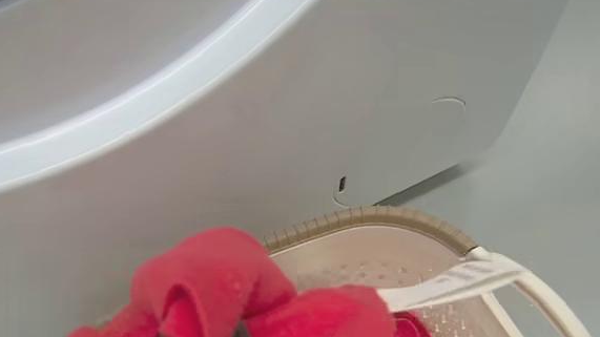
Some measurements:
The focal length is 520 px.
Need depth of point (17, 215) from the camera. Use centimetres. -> 23.2 centimetres or so.
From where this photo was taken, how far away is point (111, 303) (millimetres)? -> Point (111, 303) sits about 345 millimetres away.
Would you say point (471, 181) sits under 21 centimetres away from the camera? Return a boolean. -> False
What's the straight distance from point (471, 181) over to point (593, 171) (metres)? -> Just about 0.102 metres.
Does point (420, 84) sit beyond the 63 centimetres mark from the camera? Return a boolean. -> False
